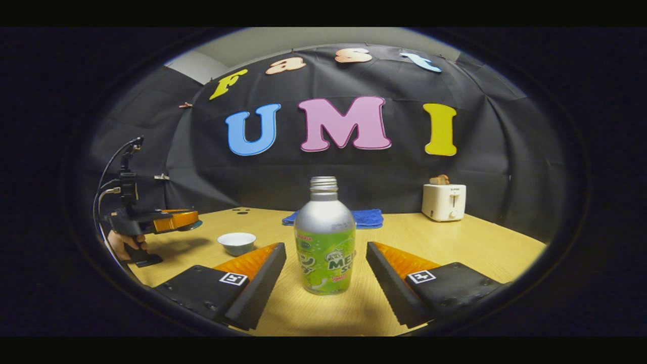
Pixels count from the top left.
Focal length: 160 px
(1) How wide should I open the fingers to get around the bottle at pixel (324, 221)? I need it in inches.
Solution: 2.2 inches
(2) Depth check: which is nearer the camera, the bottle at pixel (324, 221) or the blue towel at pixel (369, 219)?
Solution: The bottle
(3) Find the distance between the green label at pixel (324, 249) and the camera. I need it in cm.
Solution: 13.5 centimeters
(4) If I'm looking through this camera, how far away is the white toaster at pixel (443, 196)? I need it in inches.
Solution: 15.6 inches
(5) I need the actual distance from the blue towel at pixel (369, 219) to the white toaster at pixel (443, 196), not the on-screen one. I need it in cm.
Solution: 25.8 centimeters
